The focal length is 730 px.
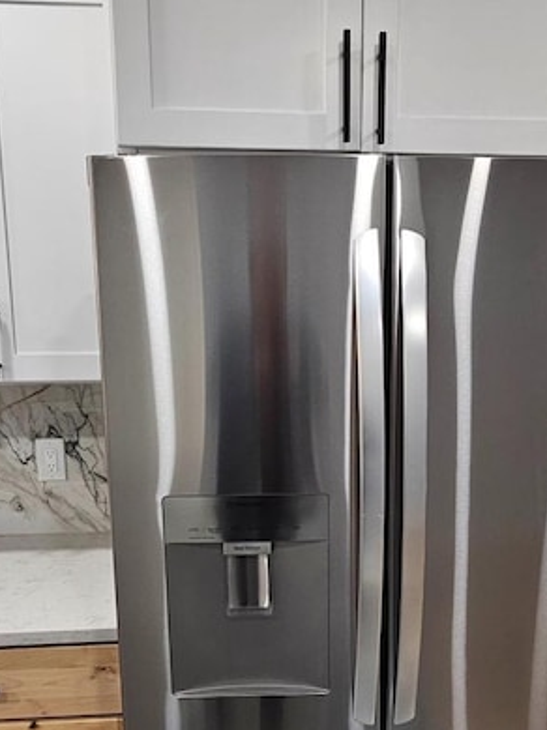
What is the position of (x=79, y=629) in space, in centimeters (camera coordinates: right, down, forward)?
(-41, 57, 153)

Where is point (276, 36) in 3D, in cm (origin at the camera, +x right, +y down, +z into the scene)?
(1, -56, 134)

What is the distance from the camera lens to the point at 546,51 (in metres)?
1.36

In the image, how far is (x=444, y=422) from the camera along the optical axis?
48.5 inches

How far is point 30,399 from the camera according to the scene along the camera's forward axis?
2.10 meters

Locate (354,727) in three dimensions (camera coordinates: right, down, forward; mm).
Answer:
(149, 661, 1260)

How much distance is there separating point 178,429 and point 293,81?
641 mm

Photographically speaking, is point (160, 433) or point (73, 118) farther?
point (73, 118)

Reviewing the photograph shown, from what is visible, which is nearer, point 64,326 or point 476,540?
point 476,540

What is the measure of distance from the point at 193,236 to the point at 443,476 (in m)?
0.58

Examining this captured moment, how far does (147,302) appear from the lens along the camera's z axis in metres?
1.22

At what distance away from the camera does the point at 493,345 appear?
1233mm

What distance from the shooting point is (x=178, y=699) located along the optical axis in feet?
4.14

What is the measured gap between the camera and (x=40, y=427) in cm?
211

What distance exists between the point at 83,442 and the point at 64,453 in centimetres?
6

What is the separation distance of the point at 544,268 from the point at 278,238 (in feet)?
1.48

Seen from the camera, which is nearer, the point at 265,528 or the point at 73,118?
the point at 265,528

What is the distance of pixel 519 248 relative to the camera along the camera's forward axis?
4.02 ft

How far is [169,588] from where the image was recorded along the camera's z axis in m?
1.24

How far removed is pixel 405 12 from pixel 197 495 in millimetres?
920

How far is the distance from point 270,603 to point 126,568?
255 mm
